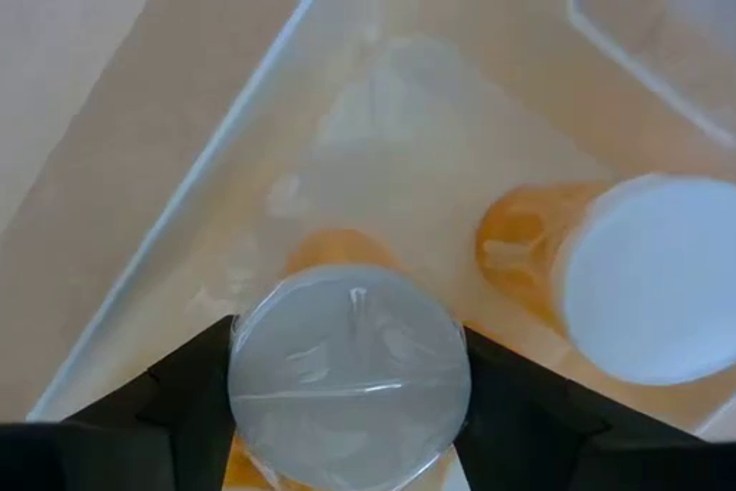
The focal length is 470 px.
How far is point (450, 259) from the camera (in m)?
0.164
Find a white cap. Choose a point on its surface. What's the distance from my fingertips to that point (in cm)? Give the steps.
Where the fingertips would meet: pixel (344, 343), depth ≈ 11.0 cm
White cap: pixel (656, 262), depth ≈ 9.0 cm
Ahead = object depth - fingertip depth = 9.0 - 11.0 = -2.0 cm
Right of the fingertips ≈ 6.0 cm
Down from the fingertips ≈ -1.9 cm
Total distance = √(ahead² + right² + down²) = √((-2.0)² + 6.0² + (-1.9)²) = 6.6 cm
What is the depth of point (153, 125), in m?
0.164
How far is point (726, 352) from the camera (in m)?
0.094
